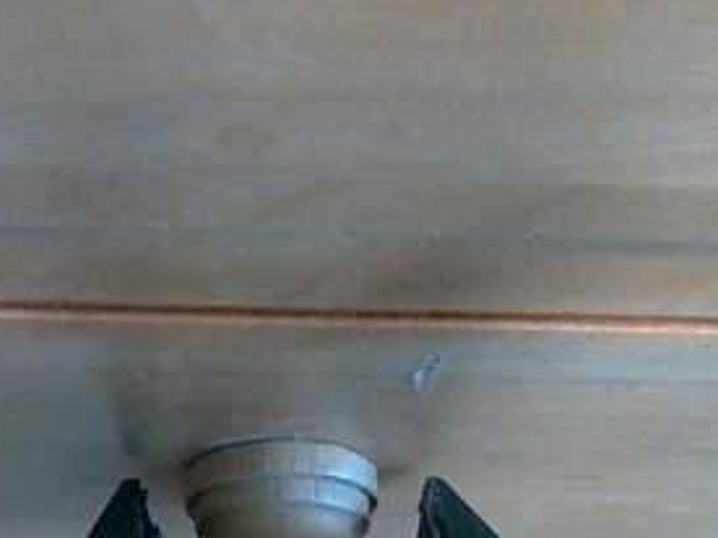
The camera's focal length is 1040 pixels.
Which is more close to camera, point (420,453) or point (485,29)? Measured from the camera, the closer of point (420,453) and point (485,29) is point (485,29).
What's the straight distance from point (591,417) over to point (703,287) (cm)? Between point (591,417) and point (703,287), the distance is 2.1 cm.
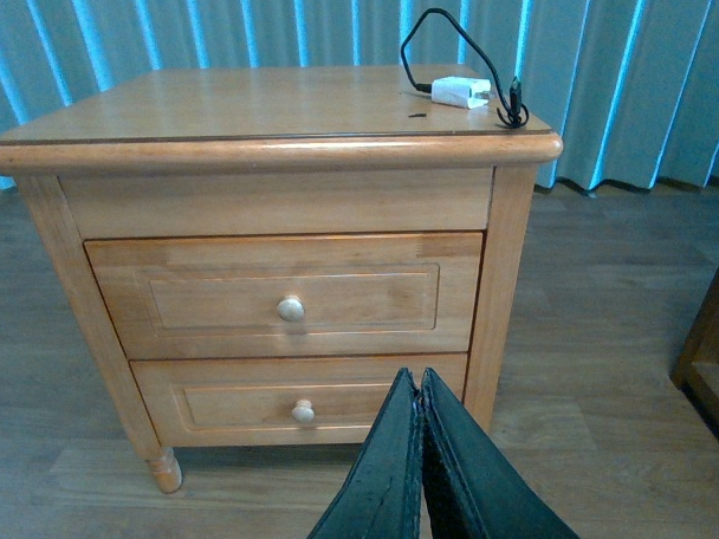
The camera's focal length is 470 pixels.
Which is more close to camera, point (299,15) or point (529,187)? Measured from the camera, the closer of point (299,15) and point (529,187) is point (529,187).
What's the straight distance from point (474,197) over to point (263,57) (cm)? Between point (474,197) and point (263,57), the distance is 114.0 cm.
